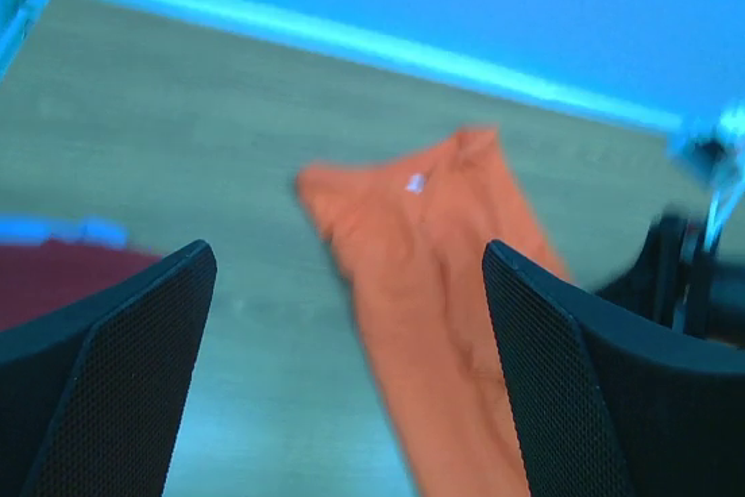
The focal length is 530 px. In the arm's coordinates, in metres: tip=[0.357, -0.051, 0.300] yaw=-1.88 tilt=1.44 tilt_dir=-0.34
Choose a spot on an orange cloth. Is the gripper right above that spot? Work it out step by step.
Orange cloth: at (408, 224)
Spot straight below the gripper: (257, 418)
Error right in the picture ≈ 0.122 m
Error up in the picture ≈ 0.176 m
Picture right, in the arm's axes = (cos(yaw), sin(yaw)) = (cos(-1.88), sin(-1.88)) = (-0.304, -0.953)
Picture up, in the arm's axes = (-sin(yaw), cos(yaw)) = (0.953, -0.304)
Move = error right * picture right + error up * picture up = 0.122 * (-0.304, -0.953) + 0.176 * (0.953, -0.304) = (0.131, -0.170) m
New position = tip + move = (0.357, -0.051) + (0.131, -0.170) = (0.488, -0.221) m
Distance to move = sqrt(0.131^2 + (-0.170)^2) = 0.215 m
Lined up (within 0.02 m)? 0.215 >= 0.02, so no
